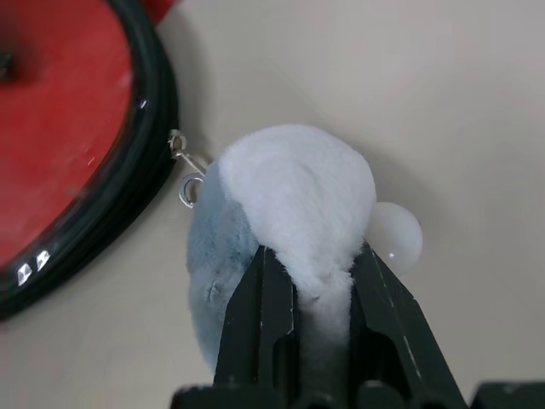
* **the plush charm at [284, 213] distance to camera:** 3 in.
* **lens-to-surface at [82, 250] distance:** 5 in.
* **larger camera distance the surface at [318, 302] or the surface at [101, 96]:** The surface at [101, 96].
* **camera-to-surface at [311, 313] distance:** 3 in.
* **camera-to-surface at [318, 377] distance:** 3 in.
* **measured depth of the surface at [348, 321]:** 3 in.
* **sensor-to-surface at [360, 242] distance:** 3 in.
